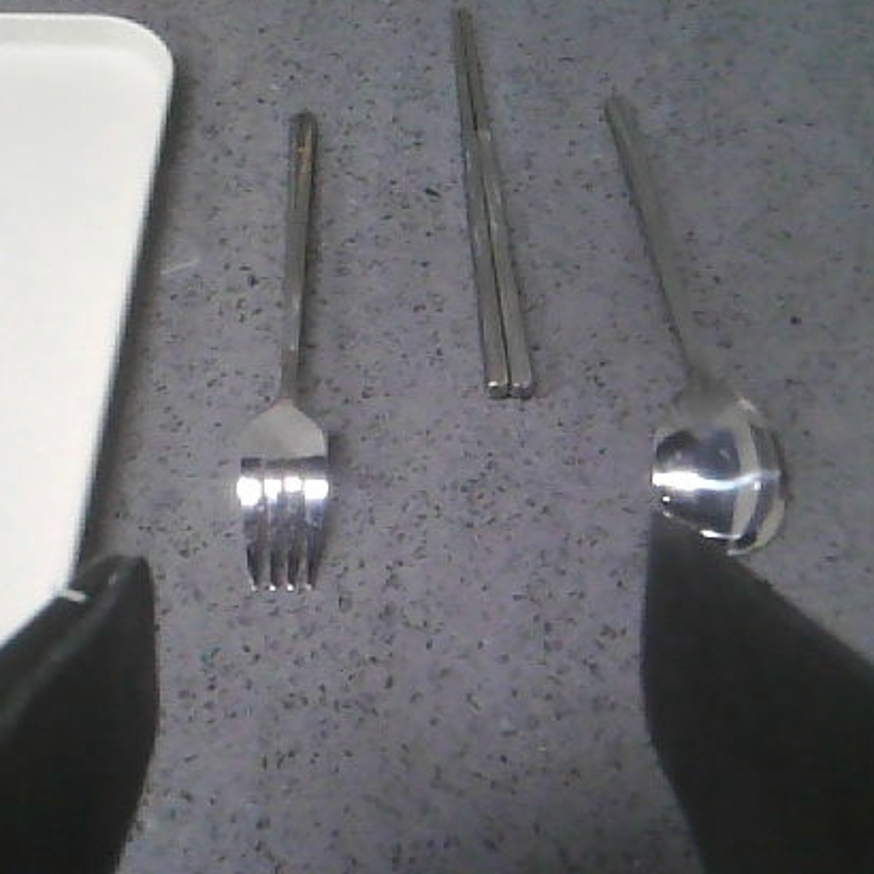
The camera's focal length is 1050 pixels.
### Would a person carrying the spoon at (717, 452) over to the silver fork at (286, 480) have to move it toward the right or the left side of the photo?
left

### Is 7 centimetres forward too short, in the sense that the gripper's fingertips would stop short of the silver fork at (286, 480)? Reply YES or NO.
YES

